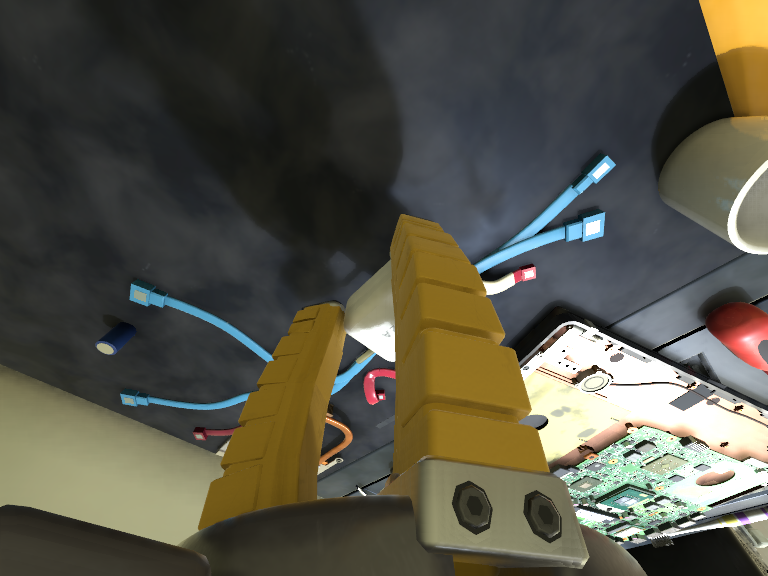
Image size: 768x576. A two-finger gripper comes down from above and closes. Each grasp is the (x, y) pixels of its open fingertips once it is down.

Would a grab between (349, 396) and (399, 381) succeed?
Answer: Yes

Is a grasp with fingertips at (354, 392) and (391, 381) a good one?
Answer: Yes

